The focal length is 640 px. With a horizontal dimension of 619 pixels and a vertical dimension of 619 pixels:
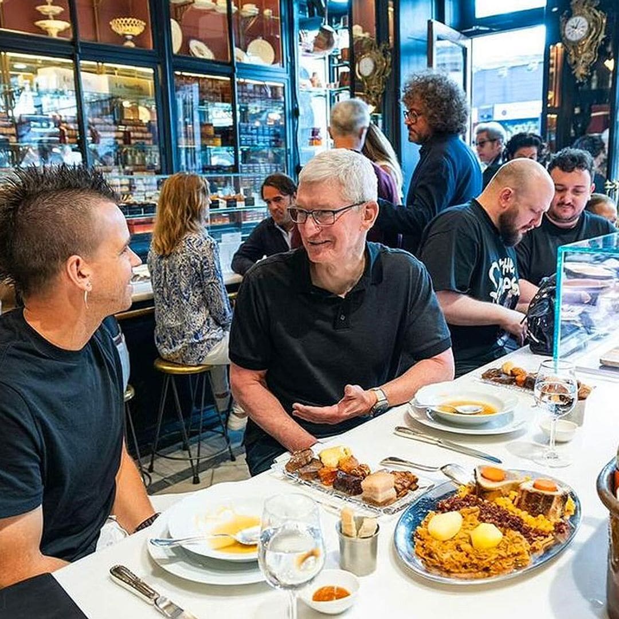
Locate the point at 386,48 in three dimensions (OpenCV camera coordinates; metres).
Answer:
(0.63, -2.15, 5.27)

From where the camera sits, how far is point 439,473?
4.22 ft

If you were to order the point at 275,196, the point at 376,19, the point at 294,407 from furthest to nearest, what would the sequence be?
the point at 376,19
the point at 275,196
the point at 294,407

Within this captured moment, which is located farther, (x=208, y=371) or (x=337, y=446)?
(x=208, y=371)

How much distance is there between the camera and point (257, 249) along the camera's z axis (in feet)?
14.0

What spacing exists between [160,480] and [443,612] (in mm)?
2595

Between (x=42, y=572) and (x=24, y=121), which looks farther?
(x=24, y=121)

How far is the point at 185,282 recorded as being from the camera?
3160 mm

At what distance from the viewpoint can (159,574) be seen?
100cm

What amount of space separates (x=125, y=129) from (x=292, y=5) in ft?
7.23

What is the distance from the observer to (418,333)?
6.30ft

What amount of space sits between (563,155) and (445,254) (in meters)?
1.09

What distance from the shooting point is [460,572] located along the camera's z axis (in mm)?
948

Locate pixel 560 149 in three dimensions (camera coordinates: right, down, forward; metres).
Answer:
(1.96, -1.25, 4.99)

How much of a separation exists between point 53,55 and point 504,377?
4250 millimetres

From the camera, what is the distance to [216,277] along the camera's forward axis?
3.25 meters

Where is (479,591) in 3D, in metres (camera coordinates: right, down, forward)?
(0.25, 0.42, 0.94)

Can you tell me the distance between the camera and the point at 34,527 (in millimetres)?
1156

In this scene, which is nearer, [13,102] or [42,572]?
[42,572]

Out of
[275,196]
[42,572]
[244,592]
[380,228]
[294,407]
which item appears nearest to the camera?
[244,592]

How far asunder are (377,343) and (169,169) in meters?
4.09

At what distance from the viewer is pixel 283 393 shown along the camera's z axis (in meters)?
1.89

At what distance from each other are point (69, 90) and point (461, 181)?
3232 mm
